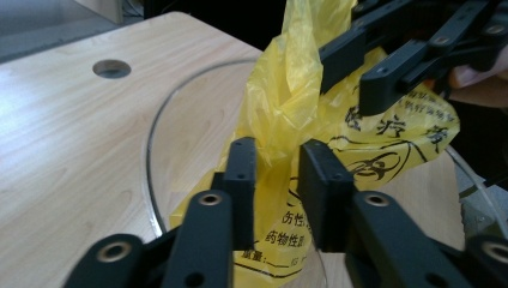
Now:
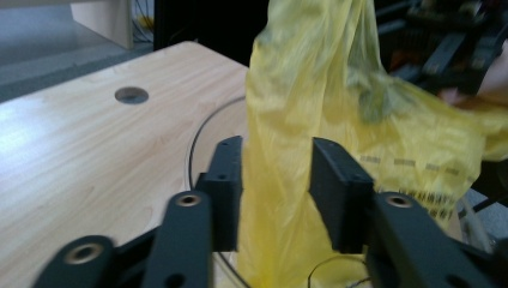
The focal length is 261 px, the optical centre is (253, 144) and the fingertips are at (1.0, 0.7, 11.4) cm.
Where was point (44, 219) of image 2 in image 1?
[9, 204]
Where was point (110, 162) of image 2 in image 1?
[86, 141]
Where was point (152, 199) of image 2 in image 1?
[132, 182]
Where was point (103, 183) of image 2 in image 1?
[77, 164]
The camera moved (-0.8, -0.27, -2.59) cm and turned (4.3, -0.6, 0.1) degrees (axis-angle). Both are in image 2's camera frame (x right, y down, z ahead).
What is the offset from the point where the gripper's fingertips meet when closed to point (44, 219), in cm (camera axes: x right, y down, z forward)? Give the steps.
Same point in image 1: (9, 204)
Lens distortion: small
Without the rotation = (9, 204) rotated by (-4.3, 0.6, -0.1) degrees = (9, 225)
Disparity in x = 9 - 44 = -35 px
Pixels from centre = 9 - 253 = -244 px
Depth = (focal length × move right - pixels from centre × move ahead) / disparity = (261 × (-0.8) - (-244) × (-2.59)) / (-35) = (-208.8 - 631.96) / (-35) = -840.76 / (-35) = 24.0 cm
Right of the camera ≈ -19.5 cm
Down from the camera ≈ 7.0 cm
Offset = (right, down, depth) - fingertips = (-19.5, 7.0, 24.0) - (1.0, 0.7, 11.4) = (-20.5, 6.3, 12.6) cm
Between the fingers? no
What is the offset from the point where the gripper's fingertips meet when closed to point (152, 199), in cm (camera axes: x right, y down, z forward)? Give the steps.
Same point in image 1: (132, 182)
Lens distortion: small
Without the rotation = (132, 182) rotated by (-4.3, 0.6, -0.1) degrees = (134, 202)
Disparity in x = 134 - 152 = -18 px
Pixels from centre = 134 - 253 = -119 px
Depth = (focal length × move right - pixels from centre × move ahead) / disparity = (261 × (-0.8) - (-119) × (-2.59)) / (-18) = (-208.8 - 308.21) / (-18) = -517.01 / (-18) = 28.7 cm
Right of the camera = (x - centre x) × depth / focal length = (152 - 253) × 28.7 / 261 = -11.1 cm
Down from the camera = (y - centre y) × depth / focal length = (199 - 144) × 28.7 / 261 = 6.0 cm
Offset = (right, down, depth) - fingertips = (-11.1, 6.0, 28.7) - (1.0, 0.7, 11.4) = (-12.1, 5.3, 17.3) cm
Between the fingers? no
